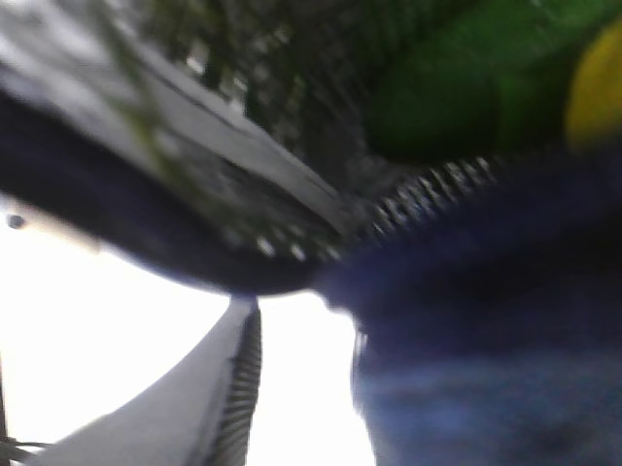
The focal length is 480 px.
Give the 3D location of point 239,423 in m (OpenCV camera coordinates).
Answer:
(-0.015, 0.041, 0.094)

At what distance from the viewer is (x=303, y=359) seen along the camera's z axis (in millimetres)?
183

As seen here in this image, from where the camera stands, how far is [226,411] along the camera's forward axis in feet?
0.269

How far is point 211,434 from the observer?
0.069m

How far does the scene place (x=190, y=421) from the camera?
6.5 cm

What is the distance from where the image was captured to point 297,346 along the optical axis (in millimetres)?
186

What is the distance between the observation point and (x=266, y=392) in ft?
0.600

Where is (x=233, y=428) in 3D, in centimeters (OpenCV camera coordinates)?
(-1.5, 3.9, 8.8)

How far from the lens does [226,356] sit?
0.280 feet

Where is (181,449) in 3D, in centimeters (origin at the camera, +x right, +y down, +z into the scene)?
(-1.6, 2.8, 5.8)

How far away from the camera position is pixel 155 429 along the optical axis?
0.209 feet

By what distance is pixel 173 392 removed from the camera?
0.241 feet
